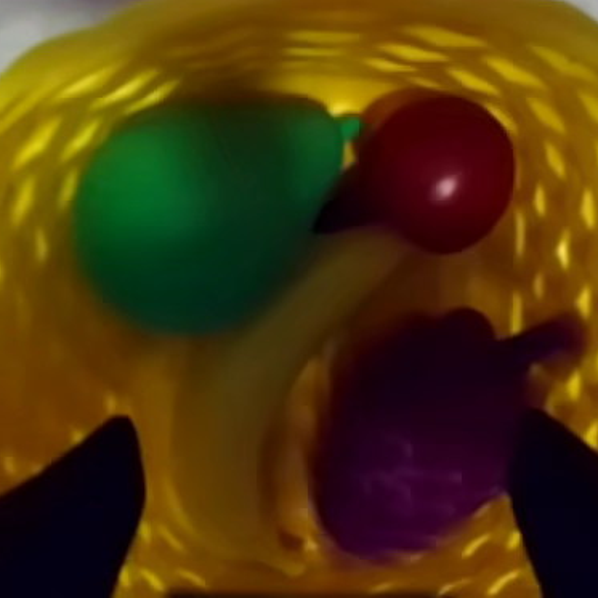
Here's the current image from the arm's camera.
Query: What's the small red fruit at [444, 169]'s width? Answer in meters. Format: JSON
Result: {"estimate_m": 0.048}
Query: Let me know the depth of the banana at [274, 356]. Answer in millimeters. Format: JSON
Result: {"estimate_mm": 190}
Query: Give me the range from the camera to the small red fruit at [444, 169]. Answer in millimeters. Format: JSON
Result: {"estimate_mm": 170}
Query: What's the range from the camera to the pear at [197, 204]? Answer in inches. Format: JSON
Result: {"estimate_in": 5.7}
